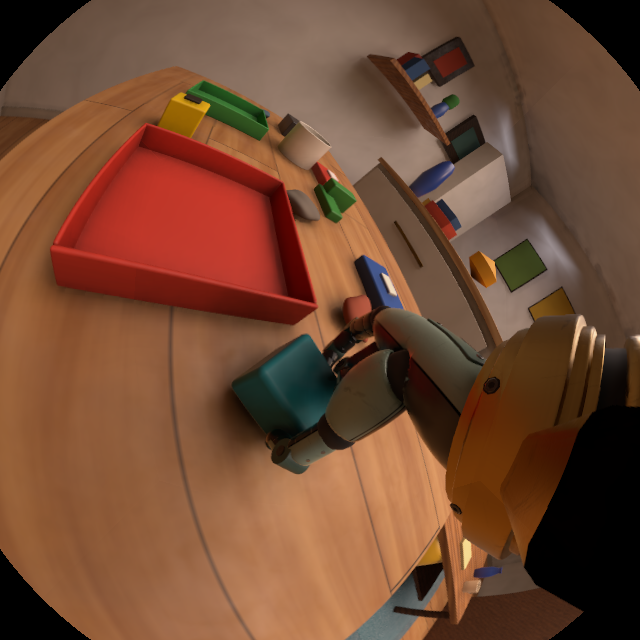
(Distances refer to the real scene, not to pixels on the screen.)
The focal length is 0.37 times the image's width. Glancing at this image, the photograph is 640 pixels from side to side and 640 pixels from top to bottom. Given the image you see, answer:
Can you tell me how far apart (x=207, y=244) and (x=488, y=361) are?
0.186 meters

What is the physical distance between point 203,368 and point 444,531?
1.334 meters

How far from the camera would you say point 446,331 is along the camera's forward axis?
7.6cm

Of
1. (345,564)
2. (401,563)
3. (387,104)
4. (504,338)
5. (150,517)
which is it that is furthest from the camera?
(504,338)

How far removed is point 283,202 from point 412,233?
3.921 feet

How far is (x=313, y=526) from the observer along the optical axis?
0.116 metres

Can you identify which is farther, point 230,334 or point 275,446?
point 230,334

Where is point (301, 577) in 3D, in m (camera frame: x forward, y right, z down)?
(0.086, -0.012, 0.165)

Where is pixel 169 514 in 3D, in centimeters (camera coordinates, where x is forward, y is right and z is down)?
(7.0, -7.3, 9.4)

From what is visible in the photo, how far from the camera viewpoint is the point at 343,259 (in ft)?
1.094

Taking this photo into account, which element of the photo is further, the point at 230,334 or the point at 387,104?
the point at 387,104

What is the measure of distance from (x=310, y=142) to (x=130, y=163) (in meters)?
0.349

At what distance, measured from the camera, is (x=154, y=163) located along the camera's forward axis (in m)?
0.152

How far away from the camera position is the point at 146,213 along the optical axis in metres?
0.131

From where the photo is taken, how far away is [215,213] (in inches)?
7.26

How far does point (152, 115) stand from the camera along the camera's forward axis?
17.9 centimetres

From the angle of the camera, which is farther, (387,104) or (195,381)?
(387,104)

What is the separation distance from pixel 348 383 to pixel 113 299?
0.135 metres

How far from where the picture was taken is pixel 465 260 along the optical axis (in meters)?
3.301

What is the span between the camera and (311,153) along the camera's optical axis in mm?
392

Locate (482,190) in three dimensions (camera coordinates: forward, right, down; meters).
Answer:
(1.987, 1.864, -1.485)

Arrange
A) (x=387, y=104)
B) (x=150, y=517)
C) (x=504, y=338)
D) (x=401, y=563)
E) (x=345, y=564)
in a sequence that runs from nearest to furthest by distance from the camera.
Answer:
(x=150, y=517)
(x=345, y=564)
(x=401, y=563)
(x=387, y=104)
(x=504, y=338)

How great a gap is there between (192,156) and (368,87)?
7.006ft
